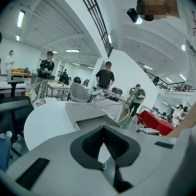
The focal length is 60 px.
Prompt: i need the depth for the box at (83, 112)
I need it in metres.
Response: 0.335 metres.

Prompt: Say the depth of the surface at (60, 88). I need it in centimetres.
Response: It's 154.1 centimetres away.

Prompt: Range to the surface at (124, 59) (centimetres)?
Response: 313.7 centimetres.

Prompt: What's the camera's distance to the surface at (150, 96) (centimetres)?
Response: Estimated at 284.8 centimetres.

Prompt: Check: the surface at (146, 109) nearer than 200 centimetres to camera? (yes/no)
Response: no

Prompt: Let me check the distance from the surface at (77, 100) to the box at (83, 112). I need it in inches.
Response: The distance is about 33.5 inches.

